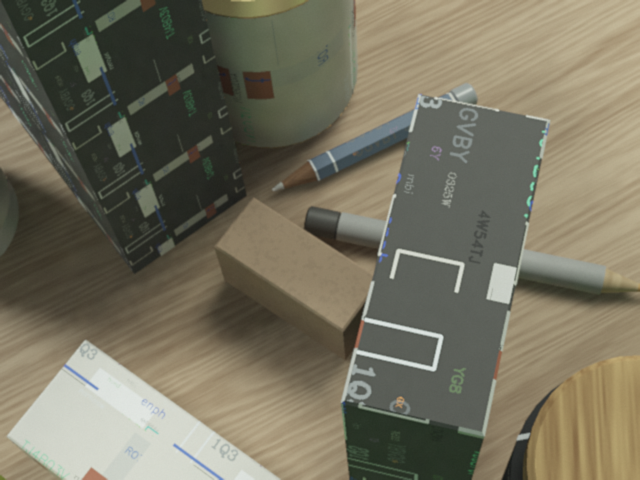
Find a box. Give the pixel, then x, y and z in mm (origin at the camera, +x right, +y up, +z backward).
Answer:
[441, 293], at (31, -14, -334)

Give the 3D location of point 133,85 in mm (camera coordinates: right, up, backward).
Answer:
(-60, 50, -422)

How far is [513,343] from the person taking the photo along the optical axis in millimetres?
516

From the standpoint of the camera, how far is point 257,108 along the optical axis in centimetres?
51.7

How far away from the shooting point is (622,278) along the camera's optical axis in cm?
51.5

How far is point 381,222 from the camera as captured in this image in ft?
1.729

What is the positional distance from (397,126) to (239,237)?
0.091 m

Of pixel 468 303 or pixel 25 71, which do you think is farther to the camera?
pixel 25 71

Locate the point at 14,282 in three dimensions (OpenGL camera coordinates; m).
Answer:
(-0.125, -0.017, -0.536)

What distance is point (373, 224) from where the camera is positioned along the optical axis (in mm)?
526

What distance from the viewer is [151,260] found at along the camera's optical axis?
0.534m

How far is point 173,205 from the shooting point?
50.8cm

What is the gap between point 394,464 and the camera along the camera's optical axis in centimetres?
37.3

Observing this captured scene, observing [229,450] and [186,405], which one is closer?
[229,450]

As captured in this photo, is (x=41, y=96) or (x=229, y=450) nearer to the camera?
(x=41, y=96)

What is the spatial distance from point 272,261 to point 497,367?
180 mm

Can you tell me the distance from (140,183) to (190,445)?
9.7 cm

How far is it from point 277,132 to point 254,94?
3.3 centimetres
